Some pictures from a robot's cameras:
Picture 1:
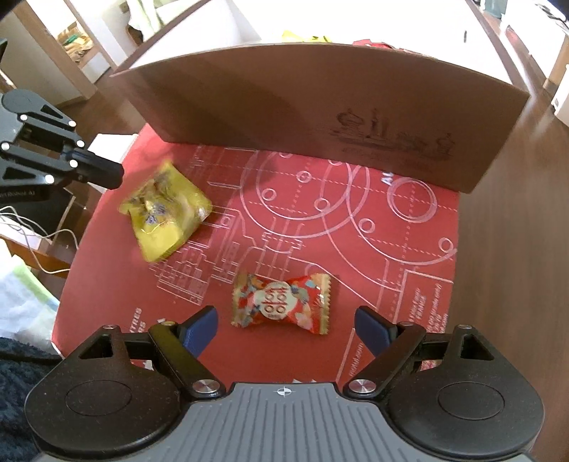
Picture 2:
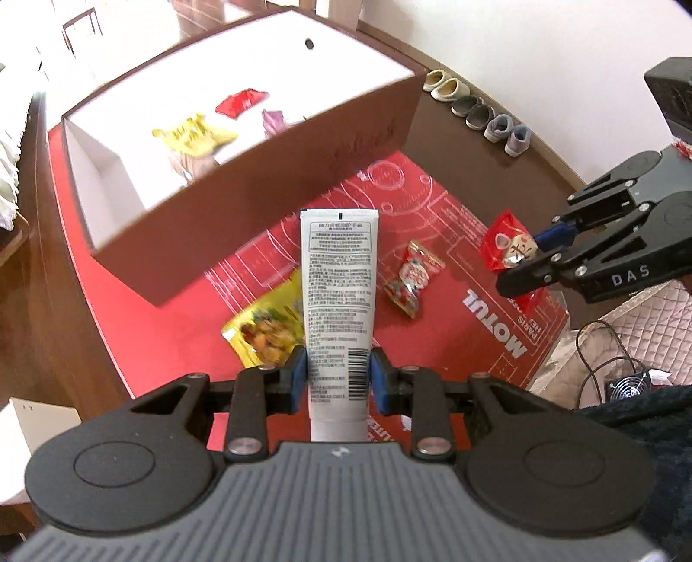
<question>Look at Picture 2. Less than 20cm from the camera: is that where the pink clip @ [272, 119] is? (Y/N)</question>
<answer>N</answer>
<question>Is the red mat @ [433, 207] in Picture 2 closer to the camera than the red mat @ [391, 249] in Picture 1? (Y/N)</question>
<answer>N</answer>
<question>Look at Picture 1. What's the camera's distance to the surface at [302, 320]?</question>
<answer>17.4cm</answer>
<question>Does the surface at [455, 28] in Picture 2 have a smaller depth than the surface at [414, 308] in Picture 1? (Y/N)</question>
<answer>N</answer>
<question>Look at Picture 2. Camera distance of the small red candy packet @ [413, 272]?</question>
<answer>29.2cm</answer>
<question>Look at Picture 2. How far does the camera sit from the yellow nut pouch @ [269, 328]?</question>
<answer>26.6cm</answer>
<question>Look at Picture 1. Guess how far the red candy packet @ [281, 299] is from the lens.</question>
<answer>17.7cm</answer>
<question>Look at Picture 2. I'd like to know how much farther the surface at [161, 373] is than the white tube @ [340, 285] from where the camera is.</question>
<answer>9.6cm</answer>
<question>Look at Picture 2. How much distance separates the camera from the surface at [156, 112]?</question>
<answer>33.8cm</answer>
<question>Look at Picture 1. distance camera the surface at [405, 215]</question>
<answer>19.7cm</answer>
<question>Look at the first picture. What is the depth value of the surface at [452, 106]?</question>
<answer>12.1cm</answer>
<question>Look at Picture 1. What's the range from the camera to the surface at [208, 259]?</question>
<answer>22.1cm</answer>
